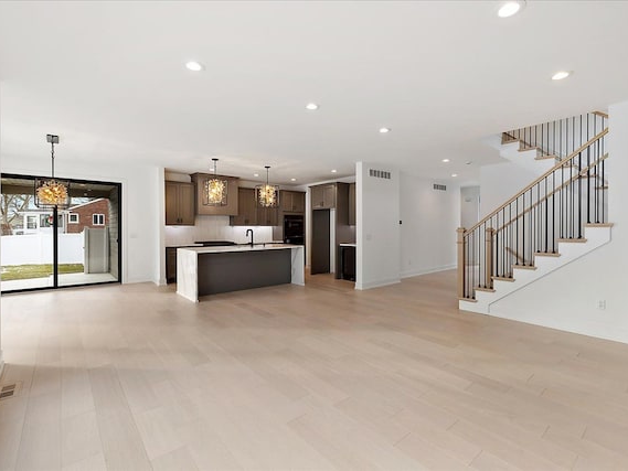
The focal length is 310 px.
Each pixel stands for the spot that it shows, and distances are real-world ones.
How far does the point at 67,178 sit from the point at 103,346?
17.3 ft

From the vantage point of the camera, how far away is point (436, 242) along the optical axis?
31.4 feet

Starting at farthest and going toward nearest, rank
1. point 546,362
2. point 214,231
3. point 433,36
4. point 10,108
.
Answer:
point 214,231 → point 10,108 → point 546,362 → point 433,36

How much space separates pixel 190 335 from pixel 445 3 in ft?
13.5

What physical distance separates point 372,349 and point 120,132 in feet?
15.7

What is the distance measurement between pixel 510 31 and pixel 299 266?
5.91m

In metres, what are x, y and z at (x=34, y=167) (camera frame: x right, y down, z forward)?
(-5.84, -1.43, 6.65)

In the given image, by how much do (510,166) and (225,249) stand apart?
649 centimetres

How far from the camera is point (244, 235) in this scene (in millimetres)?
9666

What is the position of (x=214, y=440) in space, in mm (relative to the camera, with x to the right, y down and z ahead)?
(-626, 1300, 1974)

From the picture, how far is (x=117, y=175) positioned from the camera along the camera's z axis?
7470 mm

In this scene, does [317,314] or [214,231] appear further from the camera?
[214,231]

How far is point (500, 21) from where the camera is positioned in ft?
7.05

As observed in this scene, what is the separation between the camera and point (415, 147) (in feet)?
18.5

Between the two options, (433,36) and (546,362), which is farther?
(546,362)

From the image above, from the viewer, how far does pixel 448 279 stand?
8.04 meters

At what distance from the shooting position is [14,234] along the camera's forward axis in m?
6.45

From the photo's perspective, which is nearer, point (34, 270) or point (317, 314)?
point (317, 314)

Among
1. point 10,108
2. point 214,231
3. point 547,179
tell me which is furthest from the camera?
point 214,231

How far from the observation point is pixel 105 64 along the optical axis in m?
2.81

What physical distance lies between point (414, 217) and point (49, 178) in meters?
8.89

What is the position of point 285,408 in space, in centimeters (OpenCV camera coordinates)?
(-21, 129, 232)

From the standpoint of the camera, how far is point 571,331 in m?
3.95
